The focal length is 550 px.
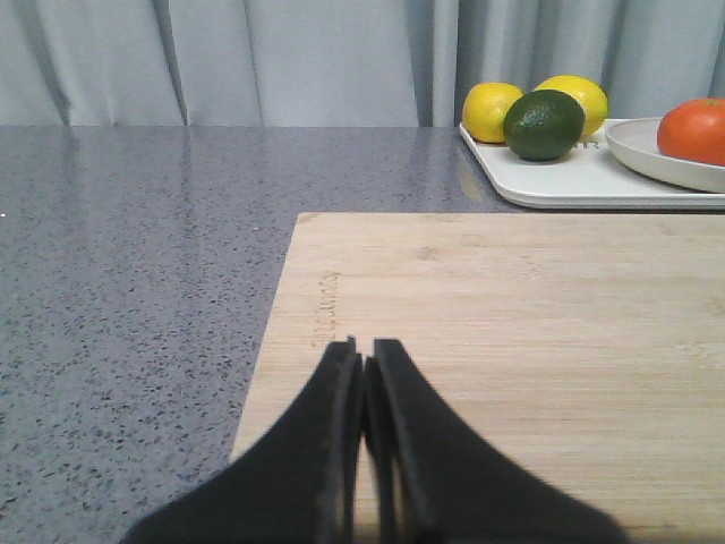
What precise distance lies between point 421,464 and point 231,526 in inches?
0.99

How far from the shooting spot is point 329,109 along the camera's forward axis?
66.7cm

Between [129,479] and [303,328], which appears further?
[303,328]

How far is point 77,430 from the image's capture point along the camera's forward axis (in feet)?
0.70

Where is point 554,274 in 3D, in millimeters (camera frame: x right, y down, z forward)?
(101, 15, 294)

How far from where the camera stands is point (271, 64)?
0.64m

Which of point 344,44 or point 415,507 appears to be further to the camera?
point 344,44

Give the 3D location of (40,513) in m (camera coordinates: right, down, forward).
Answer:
(-0.104, 0.086, 0.179)

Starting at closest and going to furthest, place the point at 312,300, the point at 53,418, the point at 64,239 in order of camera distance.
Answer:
the point at 53,418
the point at 312,300
the point at 64,239

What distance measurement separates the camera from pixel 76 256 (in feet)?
1.14

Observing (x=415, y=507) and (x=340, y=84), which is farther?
(x=340, y=84)

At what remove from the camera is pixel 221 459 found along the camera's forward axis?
0.20 m

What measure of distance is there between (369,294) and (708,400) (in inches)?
5.69

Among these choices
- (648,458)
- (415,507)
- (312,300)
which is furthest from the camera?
(312,300)

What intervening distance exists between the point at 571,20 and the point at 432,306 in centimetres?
53.3

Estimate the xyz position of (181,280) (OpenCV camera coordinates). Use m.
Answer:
(-0.104, 0.019, 0.319)

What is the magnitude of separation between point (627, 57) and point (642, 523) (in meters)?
0.66

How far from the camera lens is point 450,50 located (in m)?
0.65

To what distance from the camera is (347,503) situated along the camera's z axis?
7.8 centimetres

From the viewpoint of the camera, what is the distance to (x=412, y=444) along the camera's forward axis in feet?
0.25

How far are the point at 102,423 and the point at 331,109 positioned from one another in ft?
1.68

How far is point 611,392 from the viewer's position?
0.21m

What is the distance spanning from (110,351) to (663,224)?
12.95 inches
